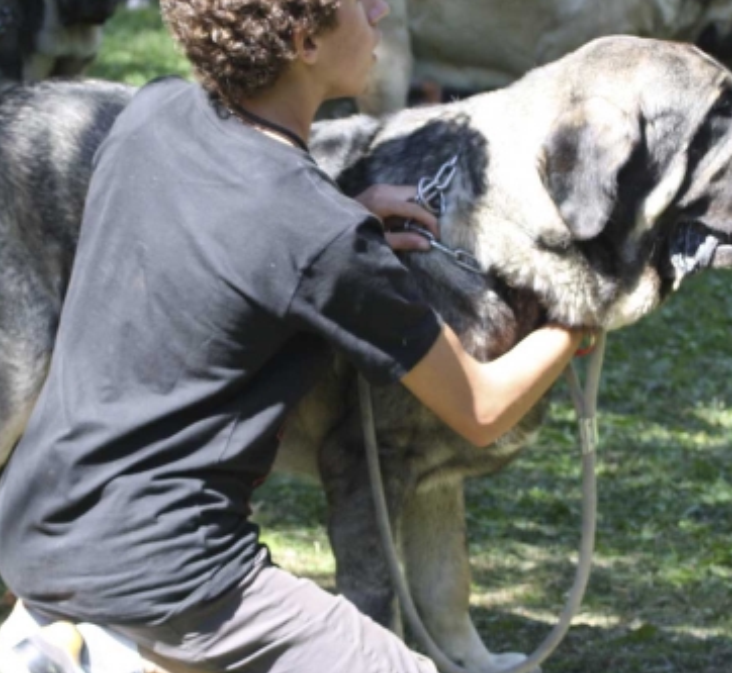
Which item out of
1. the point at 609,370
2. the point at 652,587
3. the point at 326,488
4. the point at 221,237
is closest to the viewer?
the point at 221,237

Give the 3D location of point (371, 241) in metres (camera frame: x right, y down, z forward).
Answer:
(0.01, -0.17, 3.02)

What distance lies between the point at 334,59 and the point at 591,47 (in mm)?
680

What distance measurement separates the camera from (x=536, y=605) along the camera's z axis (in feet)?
15.0

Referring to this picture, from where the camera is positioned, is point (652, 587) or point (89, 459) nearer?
point (89, 459)

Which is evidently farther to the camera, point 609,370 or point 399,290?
point 609,370

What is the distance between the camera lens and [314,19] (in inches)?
123

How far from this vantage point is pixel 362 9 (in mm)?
3288

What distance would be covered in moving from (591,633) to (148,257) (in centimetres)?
177

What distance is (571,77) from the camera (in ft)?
11.6

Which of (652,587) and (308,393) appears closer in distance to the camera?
(308,393)

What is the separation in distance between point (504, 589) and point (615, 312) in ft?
4.41

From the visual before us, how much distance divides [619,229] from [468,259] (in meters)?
0.32

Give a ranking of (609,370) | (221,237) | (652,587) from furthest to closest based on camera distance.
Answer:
(609,370)
(652,587)
(221,237)

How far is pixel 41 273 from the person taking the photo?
3813 millimetres

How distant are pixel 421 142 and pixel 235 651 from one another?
1.19 m

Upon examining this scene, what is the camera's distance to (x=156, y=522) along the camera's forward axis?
309 cm

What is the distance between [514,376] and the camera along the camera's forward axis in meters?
3.35

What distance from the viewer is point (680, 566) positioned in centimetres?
480

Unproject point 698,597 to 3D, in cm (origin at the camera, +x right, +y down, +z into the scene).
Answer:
(89, 70, 456)

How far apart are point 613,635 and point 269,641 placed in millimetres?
1394

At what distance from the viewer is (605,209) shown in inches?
132

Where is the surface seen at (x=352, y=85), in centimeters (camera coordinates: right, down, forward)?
(-3, -49, 331)
